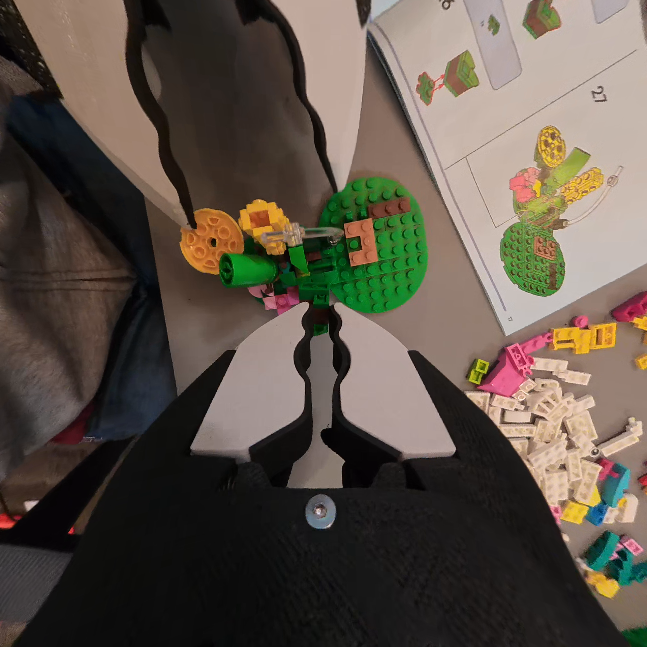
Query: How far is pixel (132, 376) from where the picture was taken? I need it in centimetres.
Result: approx. 31.3 centimetres
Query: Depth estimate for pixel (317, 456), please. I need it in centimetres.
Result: approx. 20.1 centimetres
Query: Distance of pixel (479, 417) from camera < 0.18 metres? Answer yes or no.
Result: yes
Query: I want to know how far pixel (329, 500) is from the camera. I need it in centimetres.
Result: approx. 5.2 centimetres
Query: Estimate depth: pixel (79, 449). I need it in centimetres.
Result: approx. 98.3 centimetres
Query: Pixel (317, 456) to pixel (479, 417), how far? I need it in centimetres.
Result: approx. 15.6 centimetres
